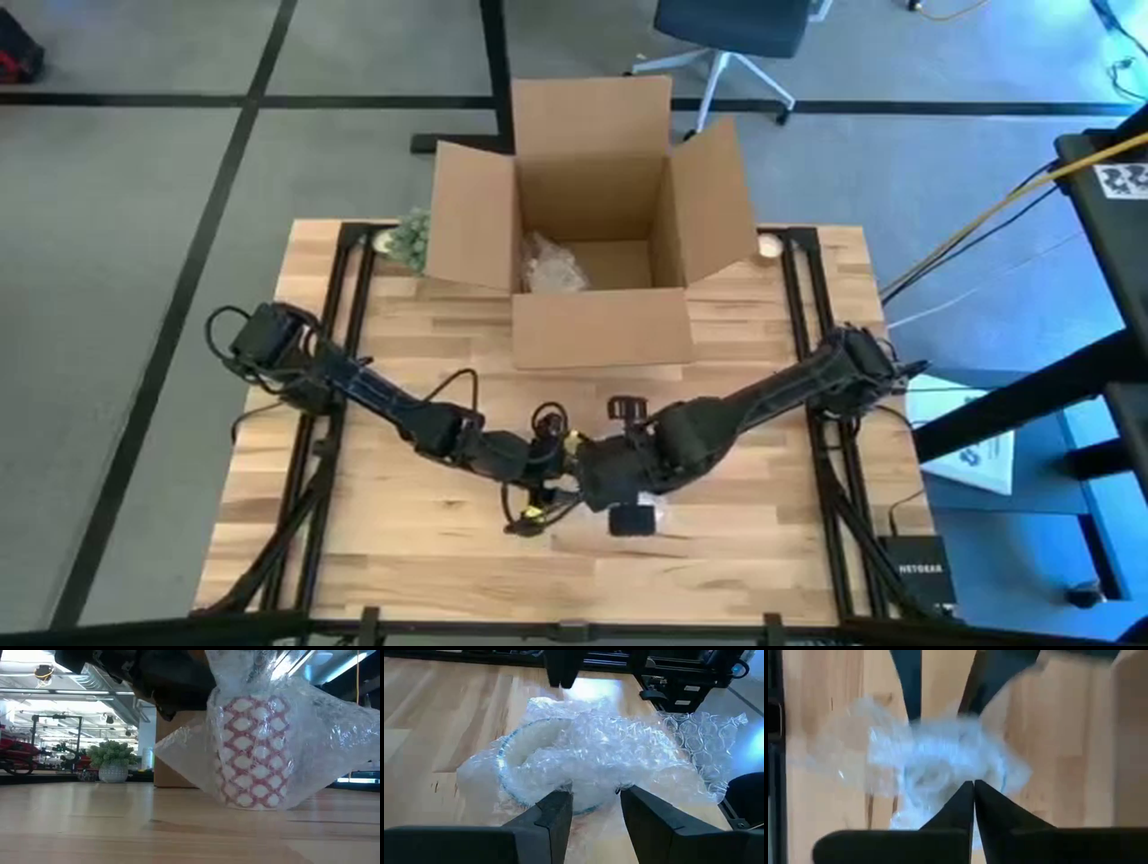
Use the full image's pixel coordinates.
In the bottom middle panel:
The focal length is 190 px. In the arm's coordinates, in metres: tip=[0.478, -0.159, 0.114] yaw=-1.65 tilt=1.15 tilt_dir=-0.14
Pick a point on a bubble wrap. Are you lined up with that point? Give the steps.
Bubble wrap: at (621, 752)
Going straight down, the gripper lands at: (593, 792)
Error right in the picture ≈ 0.015 m
Error up in the picture ≈ 0.016 m
Picture right, in the arm's axes = (cos(yaw), sin(yaw)) = (cos(-1.65), sin(-1.65)) = (-0.079, -0.997)
Picture up, in the arm's axes = (-sin(yaw), cos(yaw)) = (0.997, -0.079)
Move = error right * picture right + error up * picture up = 0.015 * (-0.079, -0.997) + 0.016 * (0.997, -0.079) = (0.015, -0.016) m
New position = tip + move = (0.478, -0.159) + (0.015, -0.016) = (0.493, -0.175) m
Length of the move = sqrt(0.015^2 + (-0.016)^2) = 0.022 m
Lined up (within 0.02 m)? 0.022 >= 0.02, so no
